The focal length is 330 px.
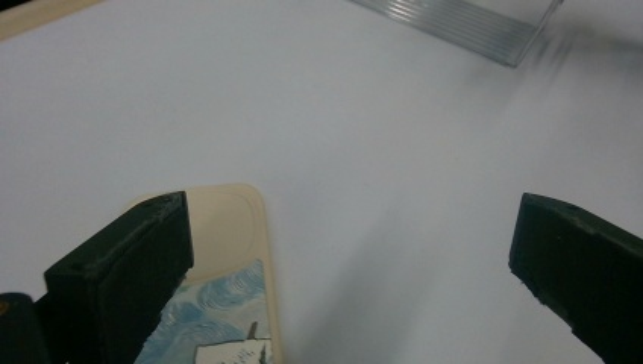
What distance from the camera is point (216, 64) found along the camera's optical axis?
0.945 feet

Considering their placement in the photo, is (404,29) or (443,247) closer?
(443,247)

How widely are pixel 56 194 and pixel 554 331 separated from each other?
0.30 meters

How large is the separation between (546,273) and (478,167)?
180 millimetres

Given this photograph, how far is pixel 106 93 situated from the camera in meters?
0.26

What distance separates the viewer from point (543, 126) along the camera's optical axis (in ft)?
0.89

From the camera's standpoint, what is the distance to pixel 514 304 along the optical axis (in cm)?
18.6

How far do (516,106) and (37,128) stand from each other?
0.38 metres

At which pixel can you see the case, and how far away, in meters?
(228, 257), 0.184 meters

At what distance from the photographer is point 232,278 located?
0.581 feet

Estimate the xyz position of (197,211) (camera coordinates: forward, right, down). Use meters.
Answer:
(0.204, -0.077, 0.018)

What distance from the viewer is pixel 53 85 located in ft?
0.85

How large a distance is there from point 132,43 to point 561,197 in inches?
14.76

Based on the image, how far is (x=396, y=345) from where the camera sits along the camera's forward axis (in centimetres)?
17.0

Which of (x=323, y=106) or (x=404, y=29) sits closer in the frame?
(x=323, y=106)

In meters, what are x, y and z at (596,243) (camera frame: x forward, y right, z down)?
(0.064, 0.054, 0.012)

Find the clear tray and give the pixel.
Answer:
(461,21)

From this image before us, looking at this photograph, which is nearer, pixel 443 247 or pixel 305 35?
pixel 443 247

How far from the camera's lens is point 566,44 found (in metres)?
0.34
